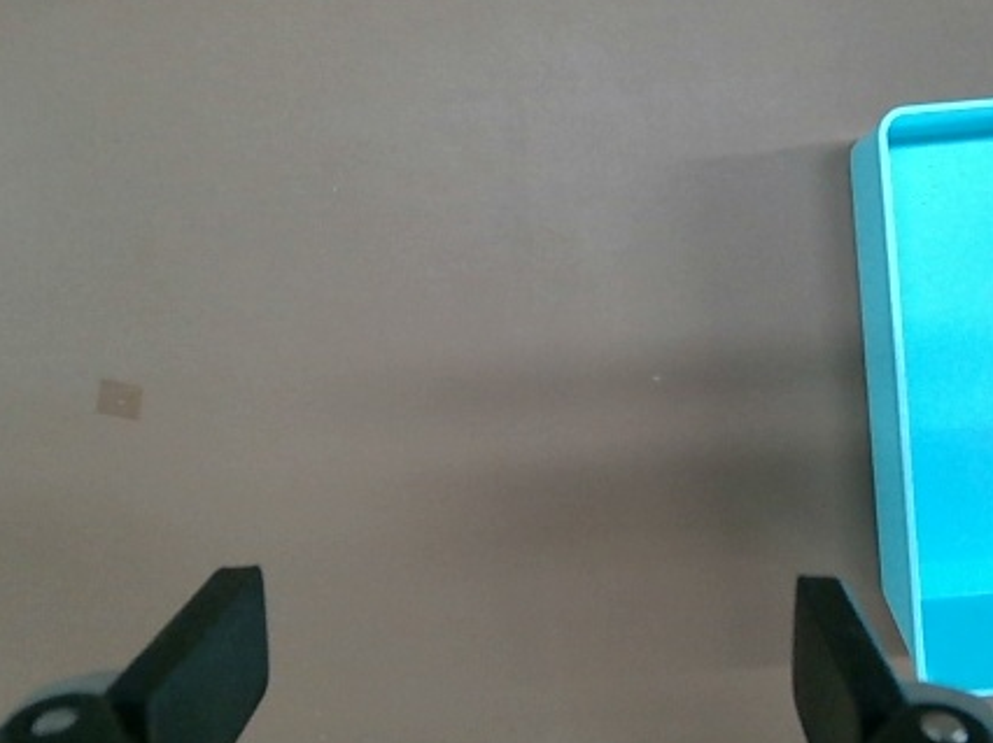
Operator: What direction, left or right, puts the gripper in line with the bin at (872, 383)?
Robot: From the hand's current position, the bin at (872, 383) is to the right.
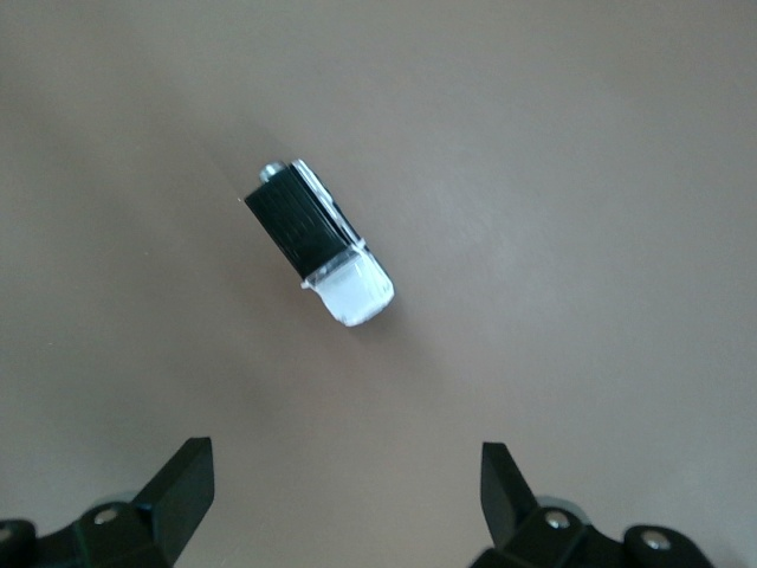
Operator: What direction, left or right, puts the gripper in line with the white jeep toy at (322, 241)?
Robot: From the hand's current position, the white jeep toy at (322, 241) is to the left.
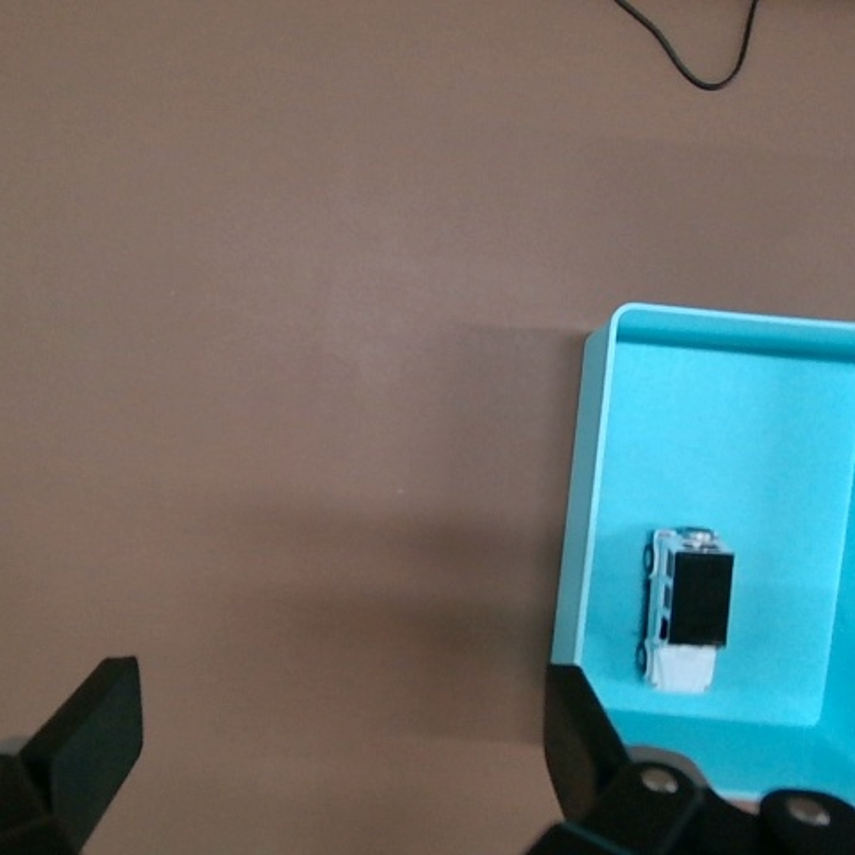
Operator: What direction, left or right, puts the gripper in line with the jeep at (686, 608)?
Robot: From the hand's current position, the jeep at (686, 608) is to the right.
